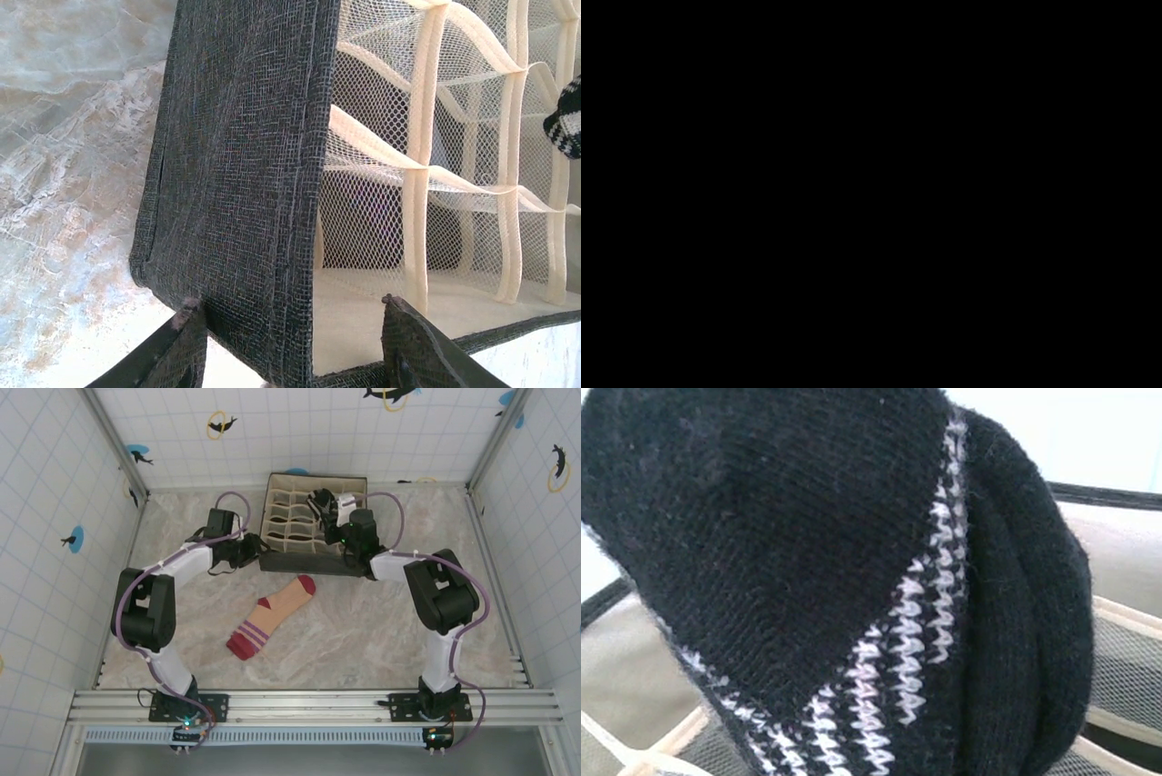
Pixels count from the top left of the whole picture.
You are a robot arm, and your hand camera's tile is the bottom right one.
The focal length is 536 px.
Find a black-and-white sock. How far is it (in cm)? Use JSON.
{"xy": [835, 570], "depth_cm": 6.1}
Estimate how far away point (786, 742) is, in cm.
6.4
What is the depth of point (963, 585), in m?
0.065
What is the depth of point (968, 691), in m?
0.071
